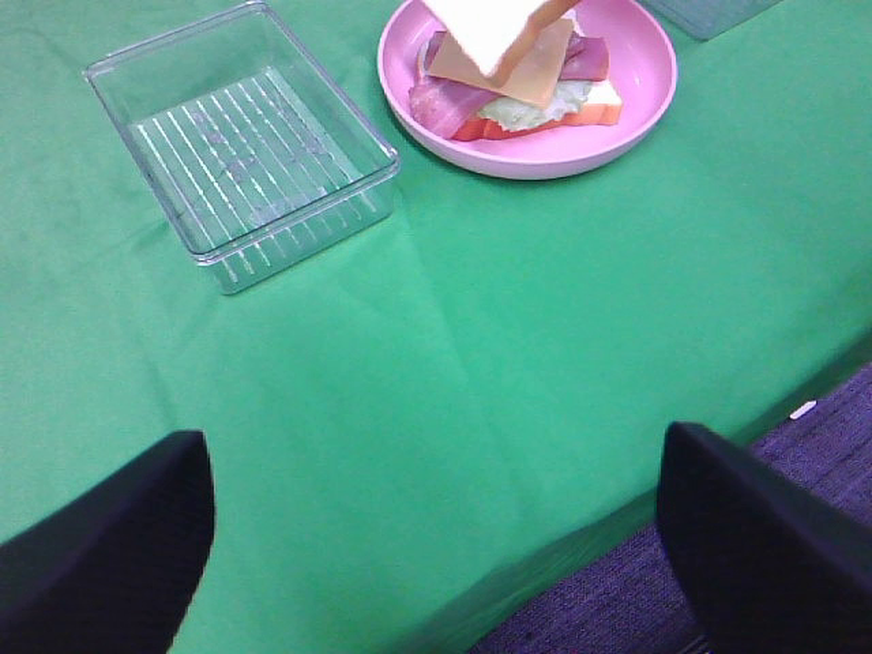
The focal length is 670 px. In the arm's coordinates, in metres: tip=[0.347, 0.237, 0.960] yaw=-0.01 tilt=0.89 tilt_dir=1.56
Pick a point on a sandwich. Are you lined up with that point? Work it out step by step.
Sandwich: pixel (465, 98)
Where the gripper would land, going straight down: (422, 609)
Error right in the picture ≈ 0.026 m
Error up in the picture ≈ 0.311 m
Picture right, in the arm's axes = (cos(yaw), sin(yaw)) = (cos(-0.01), sin(-0.01)) = (1.000, -0.010)
Picture up, in the arm's axes = (-sin(yaw), cos(yaw)) = (0.010, 1.000)
Move = error right × picture right + error up × picture up = 0.026 × (1.000, -0.010) + 0.311 × (0.010, 1.000) = (0.029, 0.311) m
Target = tip + move = (0.347, 0.237) + (0.029, 0.311) = (0.376, 0.548) m
Distance to move = √(0.029² + 0.311²) = 0.312 m
Lined up (within 0.02 m)? 0.312 ≥ 0.02, so no
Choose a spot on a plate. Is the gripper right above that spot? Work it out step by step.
Plate: pixel (643, 74)
Where the gripper would land, going straight down: (422, 609)
Error right in the picture ≈ 0.157 m
Error up in the picture ≈ 0.355 m
Picture right, in the arm's axes = (cos(yaw), sin(yaw)) = (cos(-0.01), sin(-0.01)) = (1.000, -0.010)
Picture up, in the arm's axes = (-sin(yaw), cos(yaw)) = (0.010, 1.000)
Move = error right × picture right + error up × picture up = 0.157 × (1.000, -0.010) + 0.355 × (0.010, 1.000) = (0.161, 0.353) m
Target = tip + move = (0.347, 0.237) + (0.161, 0.353) = (0.508, 0.590) m
Distance to move = √(0.161² + 0.353²) = 0.388 m
Lined up (within 0.02 m)? 0.388 ≥ 0.02, so no
